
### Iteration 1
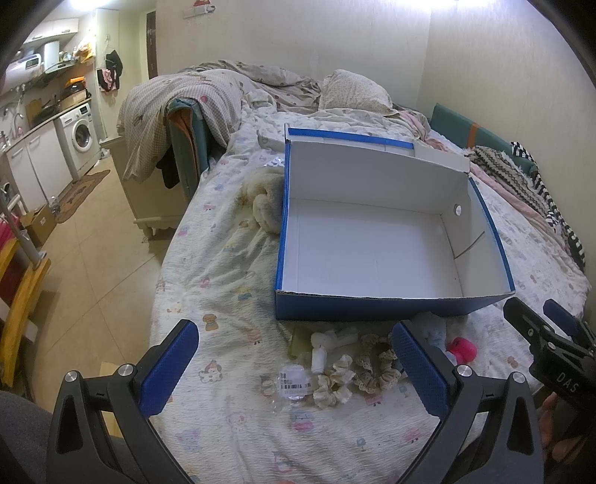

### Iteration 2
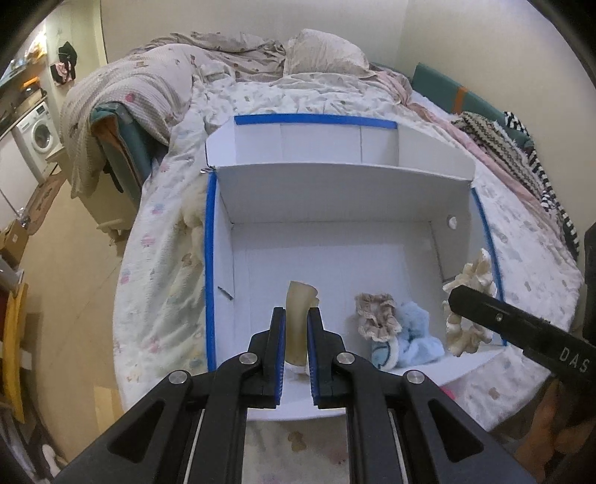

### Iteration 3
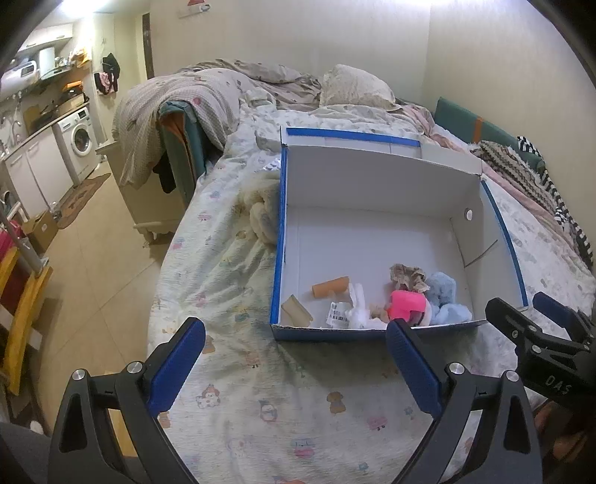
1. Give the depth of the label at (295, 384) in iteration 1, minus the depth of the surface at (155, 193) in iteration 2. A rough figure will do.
-148 mm.
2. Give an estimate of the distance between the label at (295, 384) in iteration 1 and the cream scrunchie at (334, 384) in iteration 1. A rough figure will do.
44 mm.
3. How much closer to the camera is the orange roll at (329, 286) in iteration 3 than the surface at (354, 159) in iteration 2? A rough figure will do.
125 mm.
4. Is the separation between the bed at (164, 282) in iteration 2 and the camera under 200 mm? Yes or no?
No.
